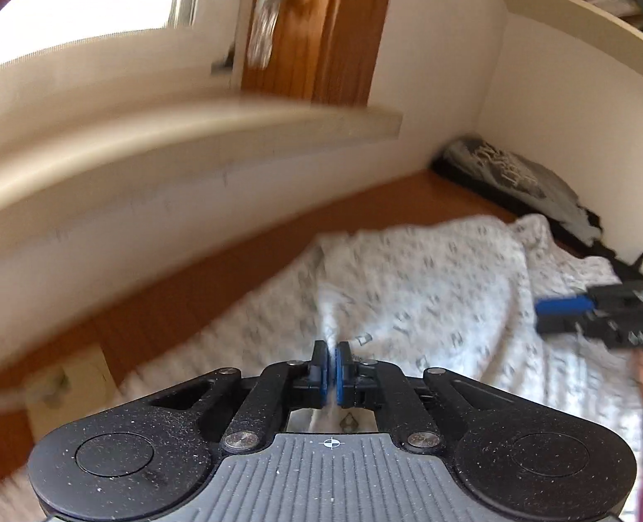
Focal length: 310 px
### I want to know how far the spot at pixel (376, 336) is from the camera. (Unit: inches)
The camera is 7.1 in from the spot at pixel (376, 336).

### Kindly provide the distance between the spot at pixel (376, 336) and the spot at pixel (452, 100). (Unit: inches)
Approximately 19.8 in.

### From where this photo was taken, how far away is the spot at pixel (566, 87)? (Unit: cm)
Looks like 50.4 cm.

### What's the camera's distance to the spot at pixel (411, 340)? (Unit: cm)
Close to 18.1 cm.

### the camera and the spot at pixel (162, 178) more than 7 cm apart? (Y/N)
Y.

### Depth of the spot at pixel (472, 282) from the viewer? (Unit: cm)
I'd estimate 24.1 cm.

